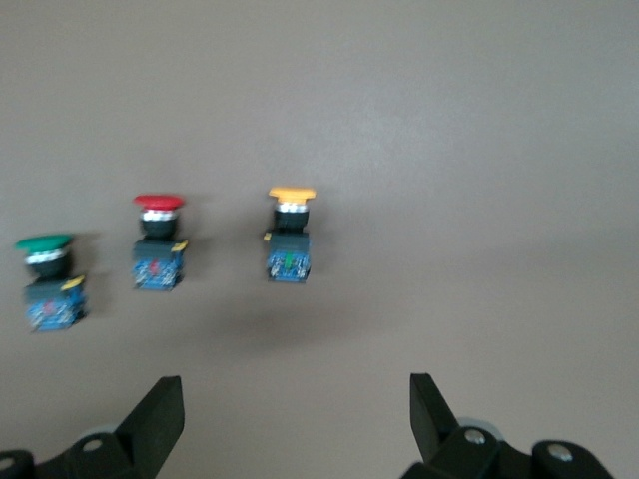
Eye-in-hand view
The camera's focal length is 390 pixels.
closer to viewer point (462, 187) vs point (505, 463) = point (505, 463)
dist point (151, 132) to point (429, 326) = 31.0 cm
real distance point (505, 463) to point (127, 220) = 33.9 cm
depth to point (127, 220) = 34.4 cm
